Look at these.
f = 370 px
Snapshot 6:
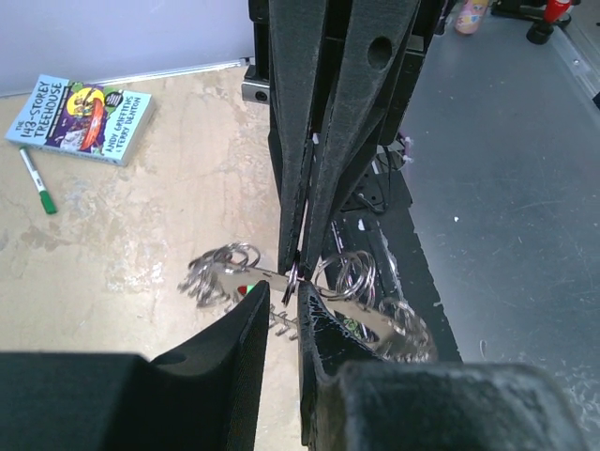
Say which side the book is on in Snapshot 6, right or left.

left

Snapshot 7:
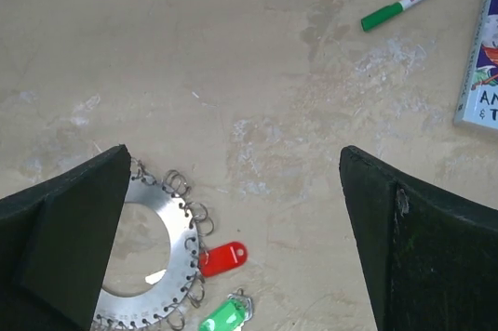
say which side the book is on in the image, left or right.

right

